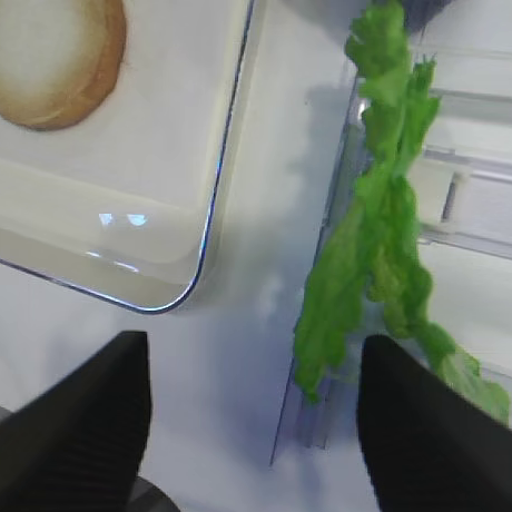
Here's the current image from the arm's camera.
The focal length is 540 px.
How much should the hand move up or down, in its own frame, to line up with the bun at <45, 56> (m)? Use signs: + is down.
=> -0.058
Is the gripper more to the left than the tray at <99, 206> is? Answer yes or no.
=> no
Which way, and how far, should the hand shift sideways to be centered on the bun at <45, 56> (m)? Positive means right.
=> -0.107
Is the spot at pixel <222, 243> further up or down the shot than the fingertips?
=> up
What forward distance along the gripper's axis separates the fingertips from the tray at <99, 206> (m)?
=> 0.170
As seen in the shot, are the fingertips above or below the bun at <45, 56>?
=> below
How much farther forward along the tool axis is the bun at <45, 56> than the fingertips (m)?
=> 0.185
